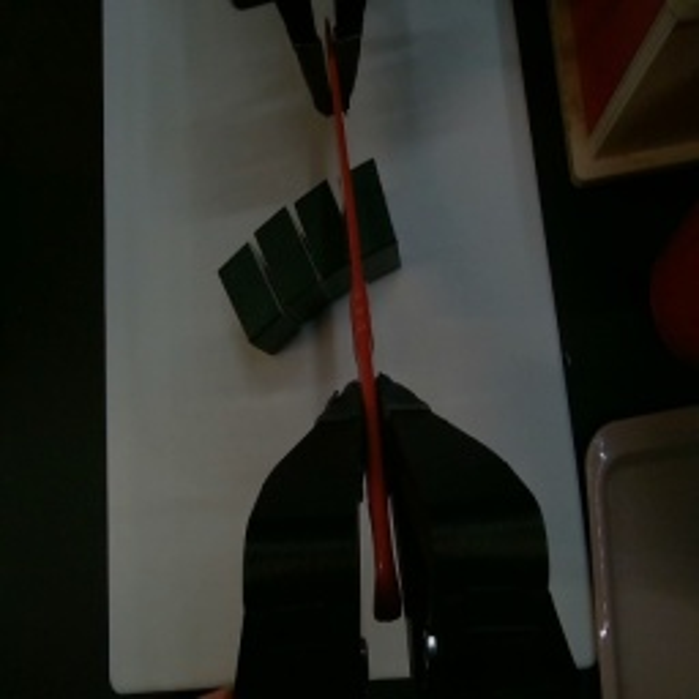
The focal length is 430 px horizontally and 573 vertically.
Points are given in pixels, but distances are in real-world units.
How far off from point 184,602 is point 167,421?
3.18 inches

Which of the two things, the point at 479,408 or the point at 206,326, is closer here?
the point at 479,408

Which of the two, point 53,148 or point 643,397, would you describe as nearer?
point 643,397

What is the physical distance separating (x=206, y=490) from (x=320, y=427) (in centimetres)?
17.9

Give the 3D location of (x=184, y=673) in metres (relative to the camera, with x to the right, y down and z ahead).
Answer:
(-0.097, 0.140, 0.245)

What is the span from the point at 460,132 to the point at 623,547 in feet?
0.625

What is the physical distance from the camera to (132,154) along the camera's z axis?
0.964ft

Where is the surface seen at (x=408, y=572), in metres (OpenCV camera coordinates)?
(0.014, 0.041, 0.104)

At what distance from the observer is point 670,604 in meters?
0.206

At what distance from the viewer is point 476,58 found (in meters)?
0.258

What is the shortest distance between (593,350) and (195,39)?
297 mm

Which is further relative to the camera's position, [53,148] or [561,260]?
[53,148]

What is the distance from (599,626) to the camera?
206 millimetres

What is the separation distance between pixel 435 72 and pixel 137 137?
20.4 centimetres

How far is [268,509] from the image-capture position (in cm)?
7.5

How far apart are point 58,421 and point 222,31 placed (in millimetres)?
226

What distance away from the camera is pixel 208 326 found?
268 mm

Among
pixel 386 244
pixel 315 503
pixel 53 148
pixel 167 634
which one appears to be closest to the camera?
pixel 315 503

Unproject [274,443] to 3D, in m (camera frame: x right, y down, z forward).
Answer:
(-0.046, 0.041, 0.252)

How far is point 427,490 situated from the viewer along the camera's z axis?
7.9 centimetres

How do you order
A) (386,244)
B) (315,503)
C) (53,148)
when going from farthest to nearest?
1. (53,148)
2. (386,244)
3. (315,503)

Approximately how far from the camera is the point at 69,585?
0.264 m

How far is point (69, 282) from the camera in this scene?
290 millimetres
